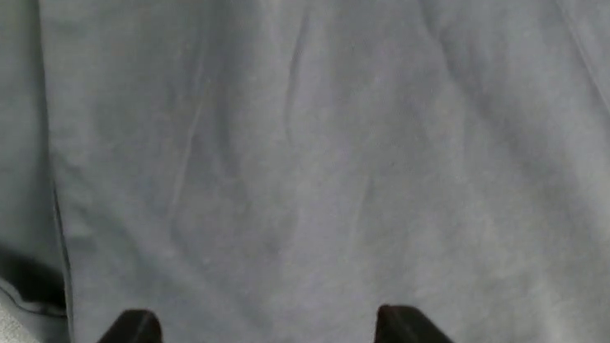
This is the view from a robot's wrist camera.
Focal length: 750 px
### Determine the distance from the spot at x=314, y=190 to the spot at x=453, y=335. (Unit: cm) Digits only.
7.0

### I want to know how far the spot at x=314, y=190 is from the camera. (Unit: cm) Digits only.
25.8

### From this vantage point, how far off is the spot at x=269, y=294? (Unit: cm) Digits only.
25.6

### Say the depth of the spot at x=470, y=244. (Unit: cm) Digits only.
26.6

### Is the spot at x=453, y=335 less than 13 centimetres out from the lens?
no

